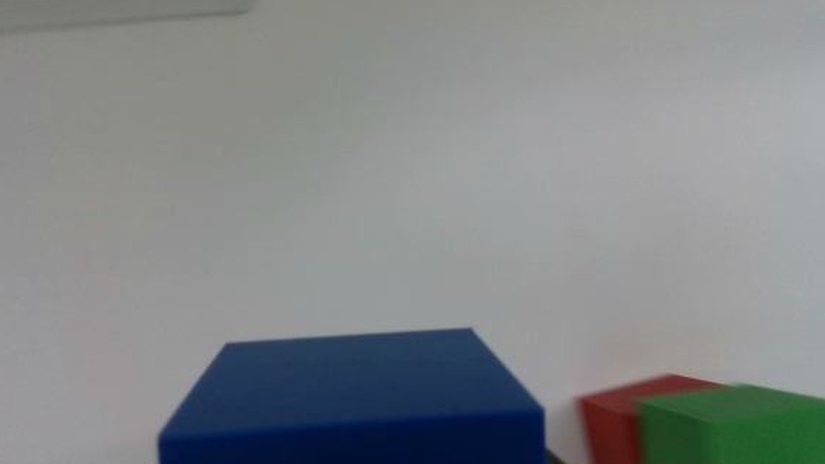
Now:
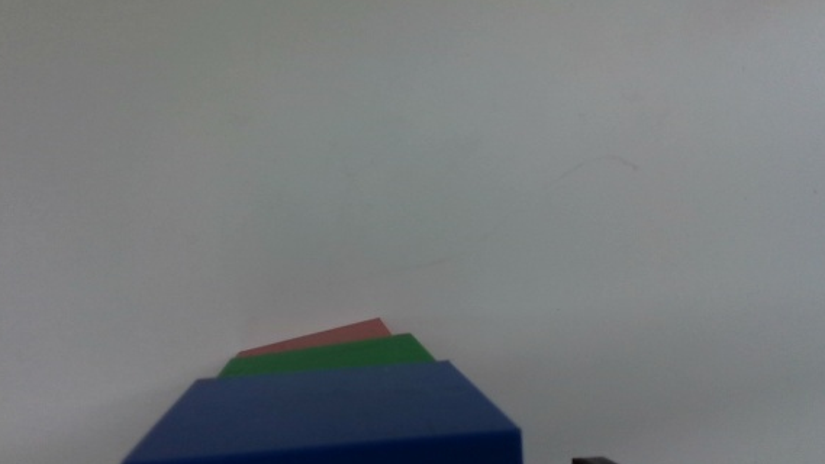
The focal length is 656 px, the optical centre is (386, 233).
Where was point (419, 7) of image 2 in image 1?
[699, 176]
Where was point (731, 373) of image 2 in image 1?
out of view
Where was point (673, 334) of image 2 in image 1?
out of view
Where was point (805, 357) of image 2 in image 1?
out of view
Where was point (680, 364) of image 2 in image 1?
out of view
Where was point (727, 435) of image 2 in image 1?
out of view
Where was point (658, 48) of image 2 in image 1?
out of view
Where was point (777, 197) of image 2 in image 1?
out of view
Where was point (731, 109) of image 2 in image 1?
out of view
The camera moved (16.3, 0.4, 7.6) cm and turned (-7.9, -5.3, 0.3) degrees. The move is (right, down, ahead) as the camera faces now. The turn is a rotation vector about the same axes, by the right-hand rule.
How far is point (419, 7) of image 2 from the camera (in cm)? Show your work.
In image 1: (699, 176)
Lens distortion: small
Without the rotation = (699, 176) rotated by (7.9, 5.3, -0.3) degrees = (785, 76)
Shift in x = 785 - 419 = 366 px
Pixels from centre = 785 - 386 = 399 px
Depth = (focal length * move right - pixels from centre * move ahead) / shift = (656 * 16.3 - 399 * 7.6) / 366 = (10692.8 - 3032.4) / 366 = 7660.4 / 366 = 20.9 cm
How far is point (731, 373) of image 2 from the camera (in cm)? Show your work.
In image 1: out of view, so can't triangulate
Estimated depth ≈ 22.2 cm
